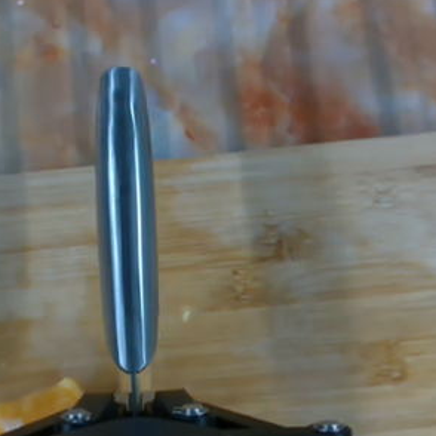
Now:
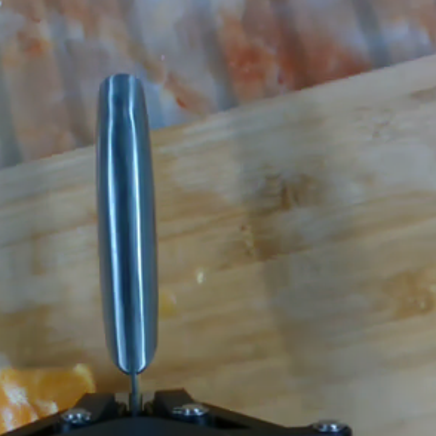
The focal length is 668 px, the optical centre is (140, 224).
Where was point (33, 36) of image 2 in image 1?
[50, 42]
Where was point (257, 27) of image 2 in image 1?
[274, 72]
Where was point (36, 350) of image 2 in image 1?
[11, 364]
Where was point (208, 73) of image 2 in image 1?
[220, 110]
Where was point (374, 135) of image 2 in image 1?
[374, 201]
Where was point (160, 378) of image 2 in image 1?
hidden
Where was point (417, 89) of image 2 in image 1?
[421, 163]
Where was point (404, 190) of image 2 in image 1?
[394, 260]
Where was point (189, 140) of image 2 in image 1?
[193, 175]
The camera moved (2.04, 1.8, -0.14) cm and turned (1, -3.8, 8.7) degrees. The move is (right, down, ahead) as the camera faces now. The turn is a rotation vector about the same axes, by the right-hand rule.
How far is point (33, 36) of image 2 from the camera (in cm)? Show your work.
Match in image 1: (50, 42)
Lens distortion: small
Without the rotation = (50, 42) rotated by (-1, 3.8, -8.7) degrees = (70, 68)
Disparity in x = 70 - 33 = 37 px
Pixels from centre = 70 - 140 = -70 px
Depth = (focal length * move right - pixels from centre * move ahead) / disparity = (668 * 2.04 - (-70) * (-0.14)) / 37 = (1362.72 - 9.8) / 37 = 1352.92 / 37 = 36.6 cm
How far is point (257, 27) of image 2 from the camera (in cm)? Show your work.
Match in image 1: (274, 72)
Lens distortion: small
Without the rotation = (274, 72) rotated by (-1, 3.8, -8.7) degrees = (296, 60)
Disparity in x = 296 - 257 = 39 px
Pixels from centre = 296 - 140 = 156 px
Depth = (focal length * move right - pixels from centre * move ahead) / disparity = (668 * 2.04 - 156 * (-0.14)) / 39 = (1362.72 - (-21.84)) / 39 = 1384.56 / 39 = 35.5 cm
